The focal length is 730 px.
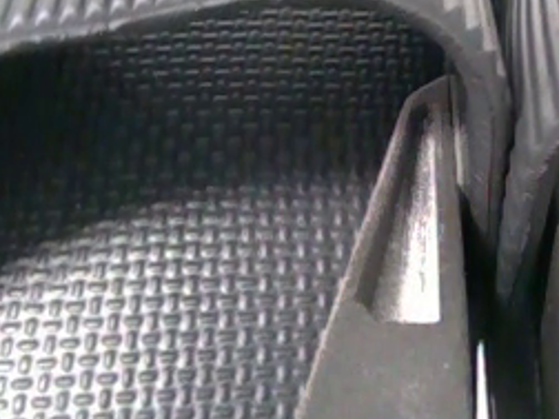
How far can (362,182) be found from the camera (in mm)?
116

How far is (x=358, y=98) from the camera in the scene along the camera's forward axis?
0.128 meters

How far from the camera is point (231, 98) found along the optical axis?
133 mm

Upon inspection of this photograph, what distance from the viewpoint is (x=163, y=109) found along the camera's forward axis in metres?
0.133

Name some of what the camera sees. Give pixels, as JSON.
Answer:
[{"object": "black slippers", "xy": [178, 32]}]

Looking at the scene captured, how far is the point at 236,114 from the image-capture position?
0.133 metres
